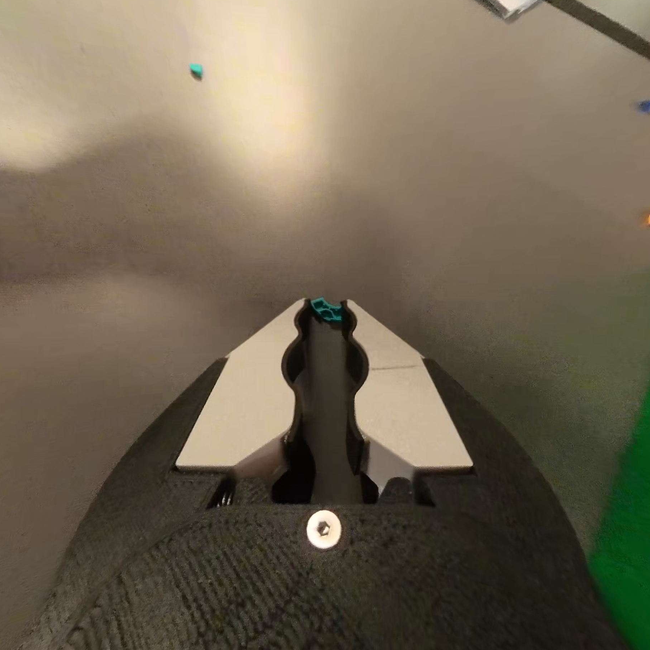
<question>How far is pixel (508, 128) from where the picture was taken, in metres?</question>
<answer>0.214 metres from the camera.</answer>
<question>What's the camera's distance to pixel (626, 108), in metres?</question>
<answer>0.235 metres.</answer>
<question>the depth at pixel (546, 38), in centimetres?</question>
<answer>Its depth is about 25.2 centimetres.</answer>
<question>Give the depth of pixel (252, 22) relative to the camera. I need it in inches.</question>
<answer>It's about 8.6 inches away.</answer>
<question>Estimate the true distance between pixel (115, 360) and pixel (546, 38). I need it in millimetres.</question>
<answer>Best guess: 408 millimetres.</answer>
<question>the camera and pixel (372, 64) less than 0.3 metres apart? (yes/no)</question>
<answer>yes</answer>
